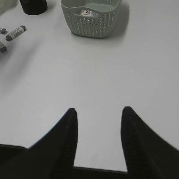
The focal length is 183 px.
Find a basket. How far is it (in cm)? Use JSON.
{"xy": [90, 19], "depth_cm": 45.5}
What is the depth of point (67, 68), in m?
0.445
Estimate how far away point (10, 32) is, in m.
0.508
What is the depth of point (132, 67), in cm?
44.6
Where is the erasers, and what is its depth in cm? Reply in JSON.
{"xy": [16, 33], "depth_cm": 51.2}
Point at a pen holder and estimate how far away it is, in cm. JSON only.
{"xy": [33, 5], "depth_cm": 56.1}
